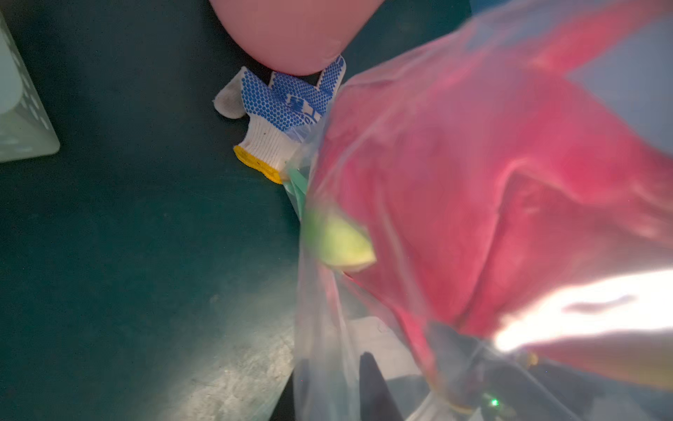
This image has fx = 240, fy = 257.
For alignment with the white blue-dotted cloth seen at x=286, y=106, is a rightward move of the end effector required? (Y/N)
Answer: N.
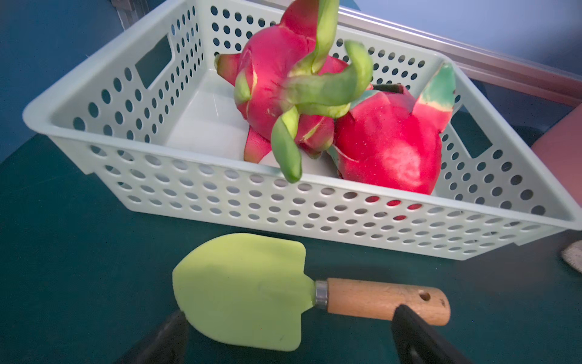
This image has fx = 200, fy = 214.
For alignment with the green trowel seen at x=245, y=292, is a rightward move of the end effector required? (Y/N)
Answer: N.
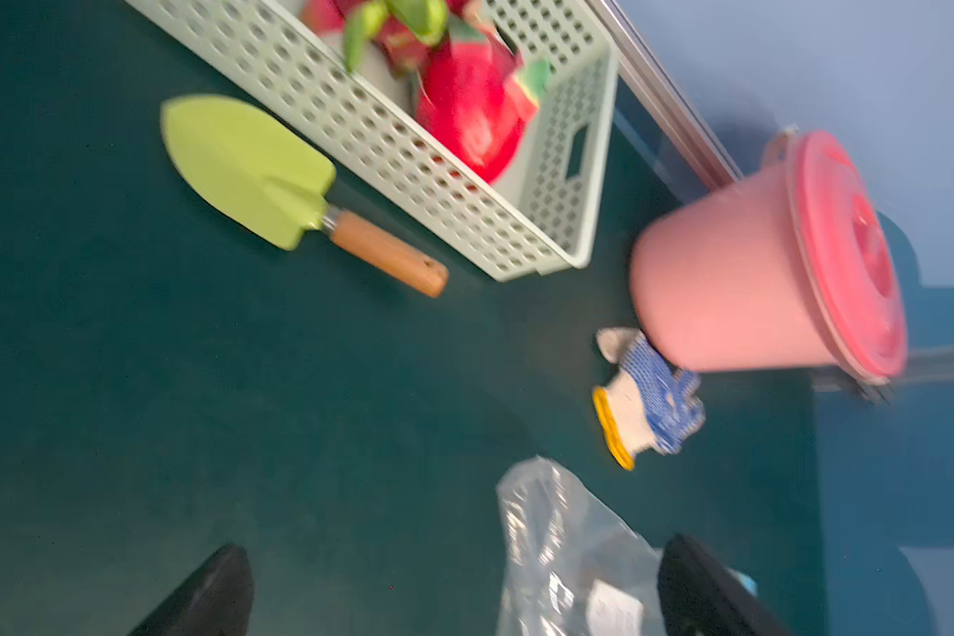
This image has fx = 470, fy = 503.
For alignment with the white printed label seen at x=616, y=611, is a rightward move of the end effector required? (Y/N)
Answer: Y.
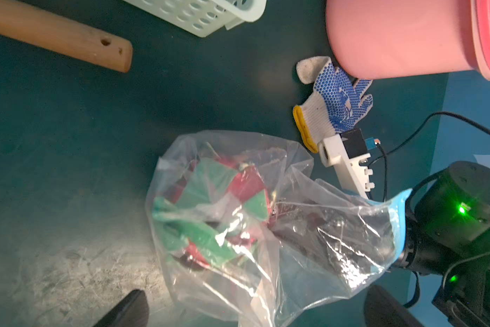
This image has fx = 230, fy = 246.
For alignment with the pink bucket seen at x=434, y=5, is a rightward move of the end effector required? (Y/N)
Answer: Y.
